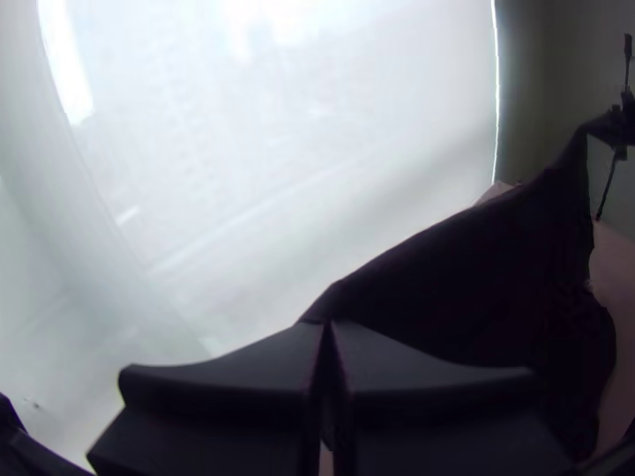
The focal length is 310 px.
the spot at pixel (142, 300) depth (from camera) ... 16.8 inches
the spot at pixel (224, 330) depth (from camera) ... 22.0 inches
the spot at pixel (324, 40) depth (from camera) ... 17.5 inches
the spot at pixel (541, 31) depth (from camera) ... 27.7 inches
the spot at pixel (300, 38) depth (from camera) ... 16.5 inches
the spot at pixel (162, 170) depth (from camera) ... 15.0 inches
